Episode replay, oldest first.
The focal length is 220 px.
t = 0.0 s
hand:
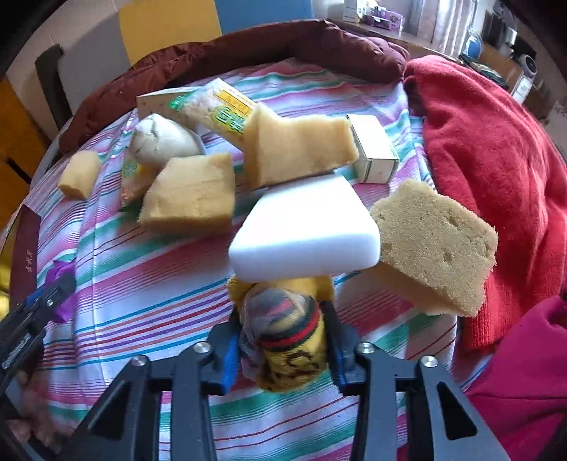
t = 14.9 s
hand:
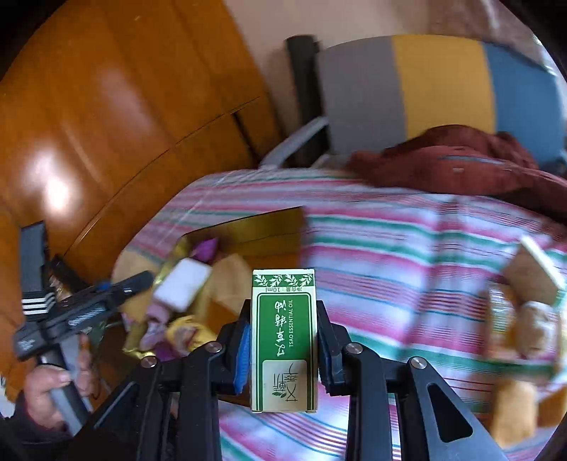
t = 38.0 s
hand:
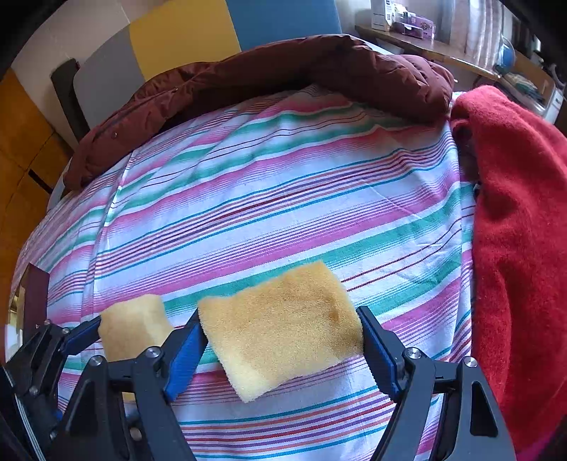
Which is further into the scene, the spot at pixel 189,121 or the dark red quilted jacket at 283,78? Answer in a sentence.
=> Comparing the spot at pixel 189,121 with the dark red quilted jacket at 283,78, the object at greater depth is the spot at pixel 189,121.
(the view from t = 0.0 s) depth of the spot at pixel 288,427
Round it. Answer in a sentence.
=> The image puts the spot at pixel 288,427 at a depth of 10 cm.
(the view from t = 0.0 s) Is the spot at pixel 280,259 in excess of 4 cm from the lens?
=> yes
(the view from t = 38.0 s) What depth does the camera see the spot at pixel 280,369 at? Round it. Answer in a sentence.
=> The camera sees the spot at pixel 280,369 at a depth of 9 cm.
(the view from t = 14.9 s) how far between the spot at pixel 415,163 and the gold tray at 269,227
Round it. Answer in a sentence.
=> The segment joining the spot at pixel 415,163 and the gold tray at 269,227 has a length of 27 cm.
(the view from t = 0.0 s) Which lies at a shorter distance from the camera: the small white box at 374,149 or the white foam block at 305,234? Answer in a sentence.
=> In the depth comparison of the small white box at 374,149 and the white foam block at 305,234, the closer one is the white foam block.
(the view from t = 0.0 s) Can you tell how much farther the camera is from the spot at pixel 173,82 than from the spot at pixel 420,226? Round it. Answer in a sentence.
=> Subtracting the depth of the spot at pixel 420,226 from that of the spot at pixel 173,82 gives 18 cm.
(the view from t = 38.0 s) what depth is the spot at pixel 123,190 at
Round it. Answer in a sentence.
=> In camera coordinates, the spot at pixel 123,190 has a depth of 24 cm.
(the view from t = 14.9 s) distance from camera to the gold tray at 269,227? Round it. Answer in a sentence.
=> The scene depth at the gold tray at 269,227 is 37 cm.
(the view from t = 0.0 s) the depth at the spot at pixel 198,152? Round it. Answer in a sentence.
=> The camera is separated from the spot at pixel 198,152 by 17 cm.
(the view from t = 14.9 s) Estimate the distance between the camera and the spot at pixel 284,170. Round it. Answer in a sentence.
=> In camera coordinates, the spot at pixel 284,170 has a depth of 55 cm.
